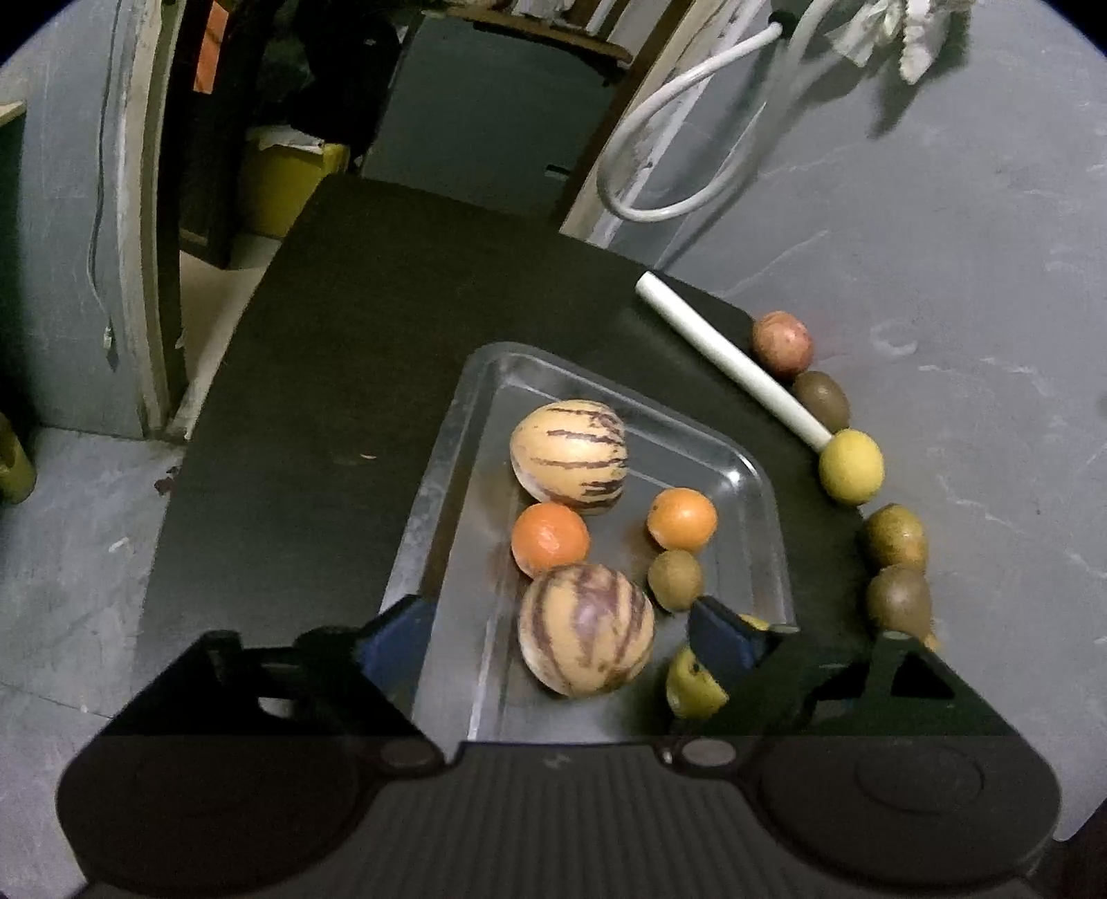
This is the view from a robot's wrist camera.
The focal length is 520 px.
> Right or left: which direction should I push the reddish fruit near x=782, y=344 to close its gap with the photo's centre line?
Left.
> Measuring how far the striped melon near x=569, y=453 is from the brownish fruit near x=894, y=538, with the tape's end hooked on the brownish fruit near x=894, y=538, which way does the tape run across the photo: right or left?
Left.
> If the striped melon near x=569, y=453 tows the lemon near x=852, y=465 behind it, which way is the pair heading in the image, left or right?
Left.
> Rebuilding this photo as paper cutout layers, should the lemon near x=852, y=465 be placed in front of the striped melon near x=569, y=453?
No.
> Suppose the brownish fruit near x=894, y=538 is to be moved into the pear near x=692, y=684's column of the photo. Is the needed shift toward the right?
No.
